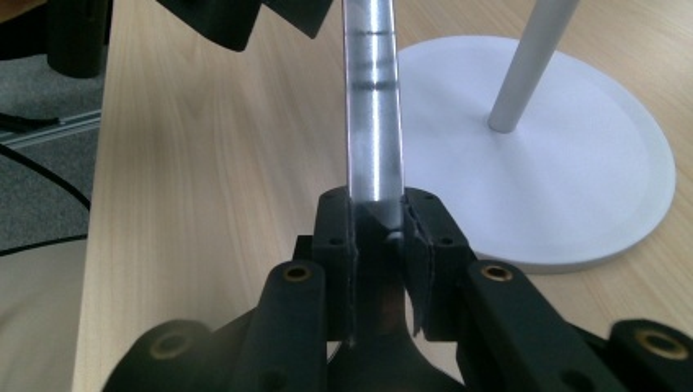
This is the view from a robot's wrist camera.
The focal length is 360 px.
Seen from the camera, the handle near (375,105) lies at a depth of 9.1 centimetres.
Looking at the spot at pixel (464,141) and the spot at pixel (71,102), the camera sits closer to the spot at pixel (464,141).
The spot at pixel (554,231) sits 19.6 centimetres from the camera.
